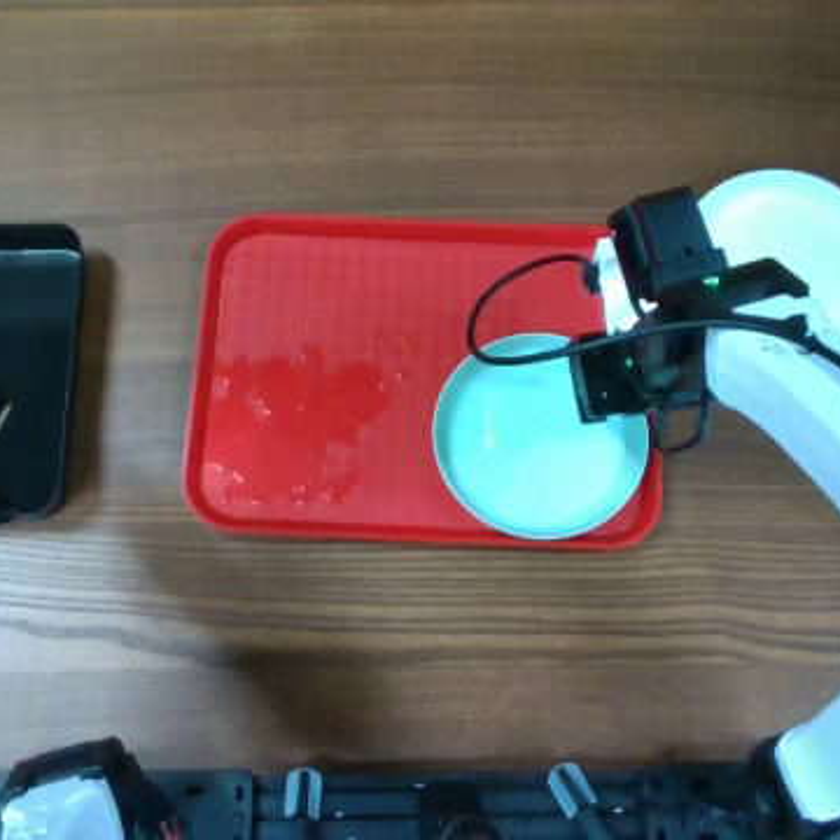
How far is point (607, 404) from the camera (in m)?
0.80
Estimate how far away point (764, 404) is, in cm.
58.3
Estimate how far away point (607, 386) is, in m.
0.80
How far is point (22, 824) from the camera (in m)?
0.63
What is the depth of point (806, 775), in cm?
65.3
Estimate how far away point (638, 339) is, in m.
0.76
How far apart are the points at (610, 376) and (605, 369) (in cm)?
0.6
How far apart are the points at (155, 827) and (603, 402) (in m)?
0.44
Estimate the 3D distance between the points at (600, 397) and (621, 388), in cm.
1.8
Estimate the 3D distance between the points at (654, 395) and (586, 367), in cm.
5.7
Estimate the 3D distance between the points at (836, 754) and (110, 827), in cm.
43.7
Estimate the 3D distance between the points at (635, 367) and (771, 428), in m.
0.19
